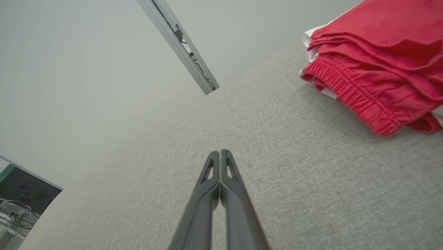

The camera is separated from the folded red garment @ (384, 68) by 13 centimetres.
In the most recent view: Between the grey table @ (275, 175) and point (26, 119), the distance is 101 centimetres.
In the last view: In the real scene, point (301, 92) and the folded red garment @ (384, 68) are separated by 11 centimetres, point to point.
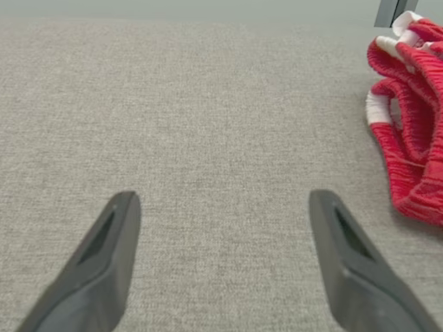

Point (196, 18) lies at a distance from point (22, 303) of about 60 centimetres.
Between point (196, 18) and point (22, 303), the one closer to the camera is point (22, 303).
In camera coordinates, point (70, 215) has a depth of 20 centimetres.
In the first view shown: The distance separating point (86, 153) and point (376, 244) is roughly 104 centimetres.
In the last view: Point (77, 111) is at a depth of 26 centimetres.
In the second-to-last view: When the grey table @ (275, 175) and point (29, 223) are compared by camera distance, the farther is point (29, 223).
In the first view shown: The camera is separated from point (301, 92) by 24 centimetres.
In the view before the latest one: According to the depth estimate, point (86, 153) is 82 centimetres from the camera.
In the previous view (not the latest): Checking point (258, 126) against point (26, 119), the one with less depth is point (258, 126).
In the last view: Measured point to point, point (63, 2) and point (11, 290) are 61 centimetres apart.
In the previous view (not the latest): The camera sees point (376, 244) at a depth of 10 centimetres.
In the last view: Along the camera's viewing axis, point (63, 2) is 67 centimetres out.
